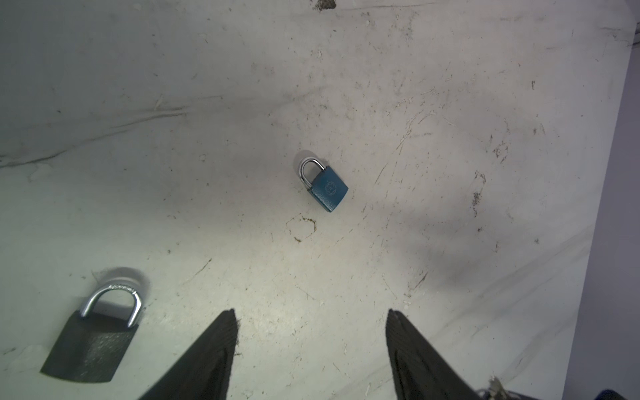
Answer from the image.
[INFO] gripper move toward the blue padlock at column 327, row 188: 12mm to the right, 16mm up and 94mm forward.
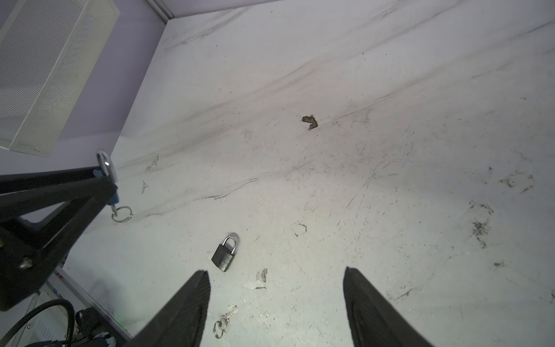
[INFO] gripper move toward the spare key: 74mm to the left, 246mm down and 110mm forward.
